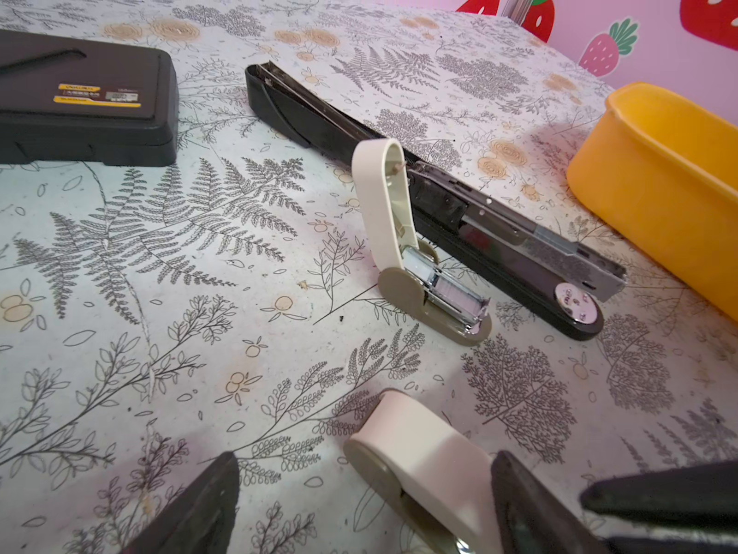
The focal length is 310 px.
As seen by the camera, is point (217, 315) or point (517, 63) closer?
point (217, 315)

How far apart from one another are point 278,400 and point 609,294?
18.5cm

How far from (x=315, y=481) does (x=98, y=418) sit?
0.277ft

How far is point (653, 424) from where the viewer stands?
0.169 metres

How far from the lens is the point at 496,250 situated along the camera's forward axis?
198 mm

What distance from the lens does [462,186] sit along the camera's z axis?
0.206 meters

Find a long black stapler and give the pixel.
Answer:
(415, 192)

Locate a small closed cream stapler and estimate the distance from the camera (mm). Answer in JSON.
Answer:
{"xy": [420, 467], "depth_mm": 97}

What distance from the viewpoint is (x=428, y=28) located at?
468 millimetres

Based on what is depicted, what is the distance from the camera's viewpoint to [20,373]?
4.54 inches

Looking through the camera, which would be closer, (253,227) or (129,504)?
(129,504)

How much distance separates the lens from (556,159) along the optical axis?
325 mm

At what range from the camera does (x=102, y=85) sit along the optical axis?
181 mm

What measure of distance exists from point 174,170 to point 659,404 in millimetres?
317

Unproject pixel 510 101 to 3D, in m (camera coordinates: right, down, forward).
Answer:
(0.172, -0.199, 0.386)

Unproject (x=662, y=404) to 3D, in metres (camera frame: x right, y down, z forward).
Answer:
(0.171, 0.069, 0.178)

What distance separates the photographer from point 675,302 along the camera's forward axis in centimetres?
23.5

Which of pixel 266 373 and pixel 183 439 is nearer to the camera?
pixel 183 439

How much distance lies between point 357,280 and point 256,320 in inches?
2.29
